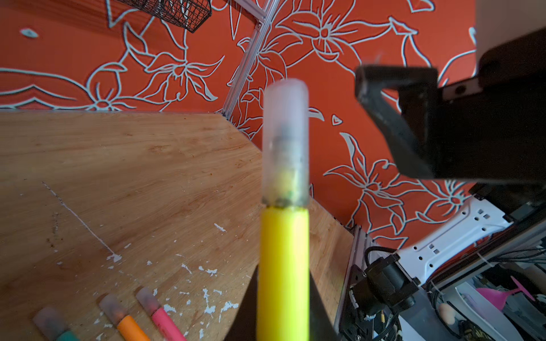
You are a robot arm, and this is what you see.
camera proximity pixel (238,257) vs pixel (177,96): Pixel (238,257)
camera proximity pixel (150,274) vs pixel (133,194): Pixel (150,274)
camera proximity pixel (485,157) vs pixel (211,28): Pixel (485,157)
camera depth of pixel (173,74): 60.9 centimeters
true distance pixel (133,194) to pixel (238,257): 23.5 centimeters
